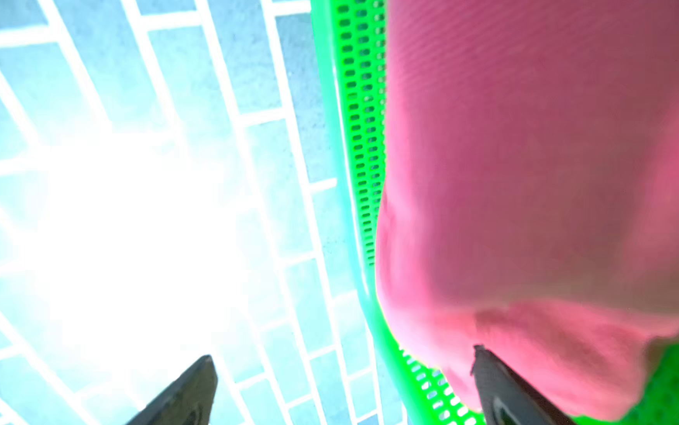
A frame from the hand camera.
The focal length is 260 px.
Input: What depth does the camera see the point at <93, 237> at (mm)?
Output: Maybe 194 mm.
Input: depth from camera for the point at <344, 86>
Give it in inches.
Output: I'd say 7.2 in.
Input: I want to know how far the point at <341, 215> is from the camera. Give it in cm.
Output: It's roughly 25.3 cm from the lens.
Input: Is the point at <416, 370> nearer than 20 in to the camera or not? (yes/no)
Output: yes
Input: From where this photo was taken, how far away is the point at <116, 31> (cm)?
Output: 15.5 cm, roughly.
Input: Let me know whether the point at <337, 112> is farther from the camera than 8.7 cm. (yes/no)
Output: yes
